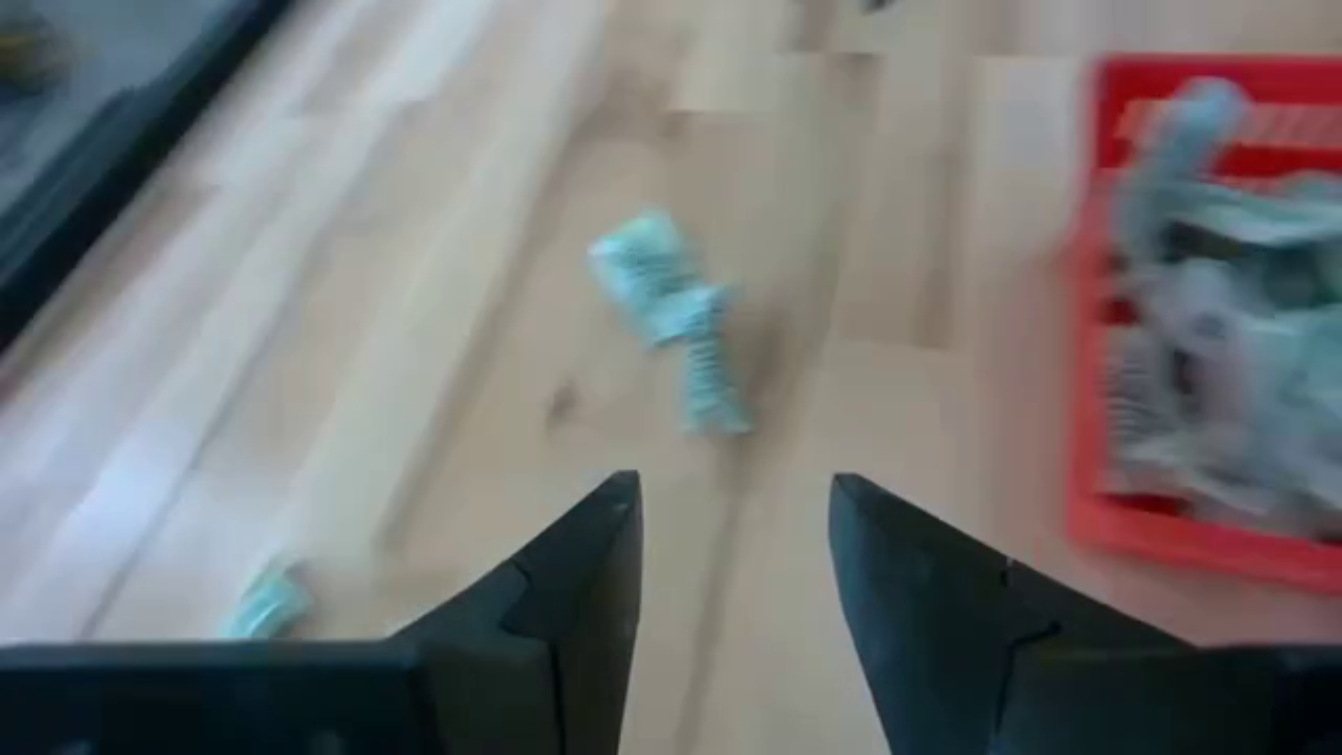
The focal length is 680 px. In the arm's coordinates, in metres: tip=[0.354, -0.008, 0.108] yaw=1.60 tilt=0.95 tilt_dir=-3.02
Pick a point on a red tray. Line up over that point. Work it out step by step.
Red tray: pixel (1288, 139)
Where the gripper would land: (758, 651)
Error right in the image ≈ 0.172 m
Error up in the image ≈ 0.133 m
Image right, in the arm's axes = (cos(yaw), sin(yaw)) = (cos(1.60), sin(1.60)) = (-0.029, 1.000)
Image up, in the arm's axes = (-sin(yaw), cos(yaw)) = (-1.000, -0.029)
Move = error right * image right + error up * image up = 0.172 * (-0.029, 1.000) + 0.133 * (-1.000, -0.029) = (-0.138, 0.168) m
Target = tip + move = (0.354, -0.008) + (-0.138, 0.168) = (0.216, 0.160) m
Length of the move = sqrt((-0.138)^2 + 0.168^2) = 0.217 m
Already lined up (within 0.02 m)? 0.217 >= 0.02, so no
